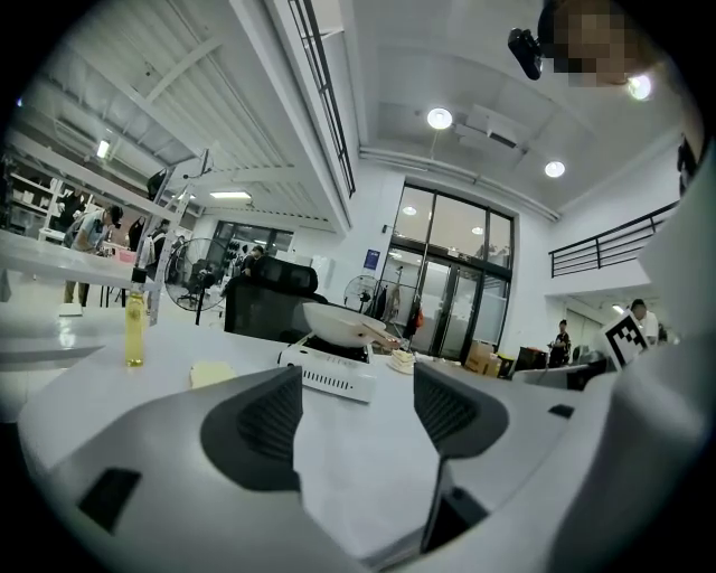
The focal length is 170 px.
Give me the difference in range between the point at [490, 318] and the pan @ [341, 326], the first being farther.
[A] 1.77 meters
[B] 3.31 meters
[B] 3.31 meters

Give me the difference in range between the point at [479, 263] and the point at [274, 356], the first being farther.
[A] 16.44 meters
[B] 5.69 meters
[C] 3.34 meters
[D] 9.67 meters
[C] 3.34 meters

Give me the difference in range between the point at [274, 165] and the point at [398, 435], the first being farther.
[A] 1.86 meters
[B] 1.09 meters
[A] 1.86 meters

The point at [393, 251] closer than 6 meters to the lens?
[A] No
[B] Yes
[B] Yes

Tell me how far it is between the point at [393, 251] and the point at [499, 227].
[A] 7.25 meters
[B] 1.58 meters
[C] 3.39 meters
[C] 3.39 meters

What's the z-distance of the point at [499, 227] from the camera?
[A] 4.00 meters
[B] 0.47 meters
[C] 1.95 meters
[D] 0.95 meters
[A] 4.00 meters

